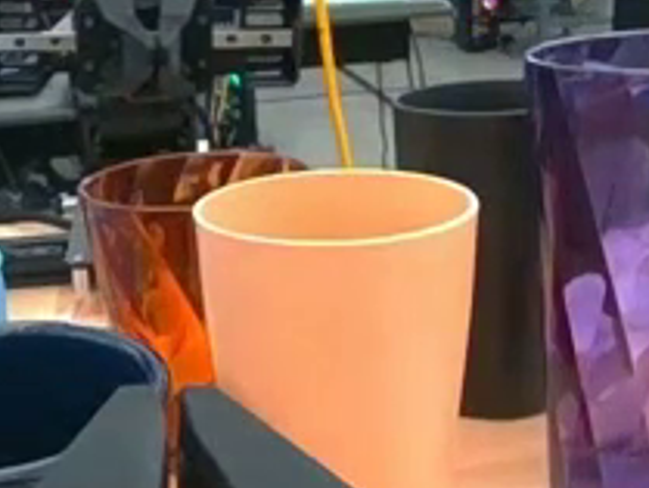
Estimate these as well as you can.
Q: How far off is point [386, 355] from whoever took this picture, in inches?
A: About 10.7 inches
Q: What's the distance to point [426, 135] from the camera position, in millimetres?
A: About 401 millimetres
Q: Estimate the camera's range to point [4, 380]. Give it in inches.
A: About 12.1 inches
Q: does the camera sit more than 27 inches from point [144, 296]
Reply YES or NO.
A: NO
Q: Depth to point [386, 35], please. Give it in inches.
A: About 47.5 inches
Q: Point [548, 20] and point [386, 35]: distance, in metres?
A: About 3.757 metres
